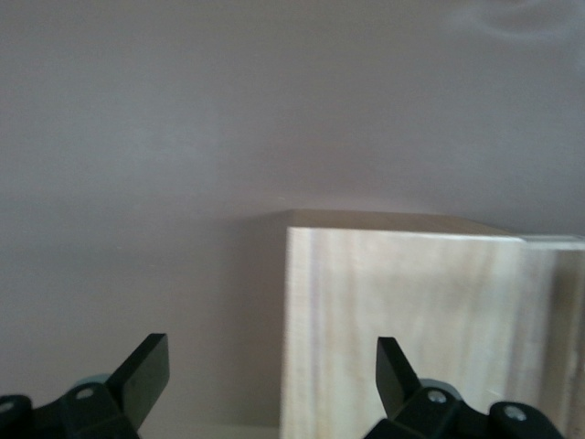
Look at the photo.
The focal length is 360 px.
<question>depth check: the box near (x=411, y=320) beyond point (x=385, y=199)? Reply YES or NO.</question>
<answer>NO</answer>
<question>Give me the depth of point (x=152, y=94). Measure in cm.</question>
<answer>59.1</answer>
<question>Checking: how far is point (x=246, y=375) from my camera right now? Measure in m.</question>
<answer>0.643</answer>
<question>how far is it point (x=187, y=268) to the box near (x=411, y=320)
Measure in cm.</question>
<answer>39.2</answer>
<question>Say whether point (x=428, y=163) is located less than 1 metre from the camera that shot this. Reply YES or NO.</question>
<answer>YES</answer>
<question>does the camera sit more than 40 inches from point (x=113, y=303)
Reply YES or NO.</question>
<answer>NO</answer>
